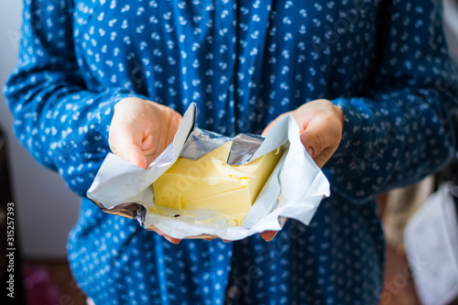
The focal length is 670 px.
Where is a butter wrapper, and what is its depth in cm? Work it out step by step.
Position in the image: (195, 144)
Edges: (87, 193), (325, 177)
Span in the image = √((325 − 87)² + (193 − 177)²) = 239 px
Real span ≈ 17.7 cm
Depth = focal length × real span ÷ span in the image = 670 × 17.7 ÷ 239 = 49.6 cm
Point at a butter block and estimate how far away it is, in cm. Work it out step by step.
Position in the image: (214, 183)
Edges: (154, 191), (269, 175)
Span in the image = √((269 − 154)² + (191 − 175)²) = 116 px
Real span ≈ 9.3 cm
Depth = focal length × real span ÷ span in the image = 670 × 9.3 ÷ 116 = 53.7 cm
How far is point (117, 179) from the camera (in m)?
0.48
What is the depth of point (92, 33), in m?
0.54
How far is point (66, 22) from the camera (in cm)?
57.2
